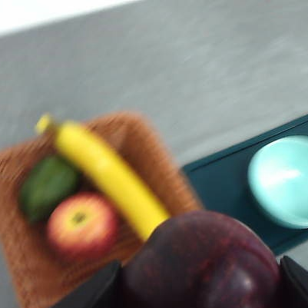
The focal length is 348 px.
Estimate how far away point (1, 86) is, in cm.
52.4
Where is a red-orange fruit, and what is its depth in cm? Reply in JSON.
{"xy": [81, 224], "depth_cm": 35.0}
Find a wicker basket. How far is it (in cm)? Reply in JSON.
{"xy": [24, 268], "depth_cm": 34.6}
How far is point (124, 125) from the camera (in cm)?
43.7
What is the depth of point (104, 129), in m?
0.430
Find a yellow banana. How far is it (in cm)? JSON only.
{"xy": [108, 177], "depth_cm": 39.7}
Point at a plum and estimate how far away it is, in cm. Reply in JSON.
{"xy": [201, 296], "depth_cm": 9.8}
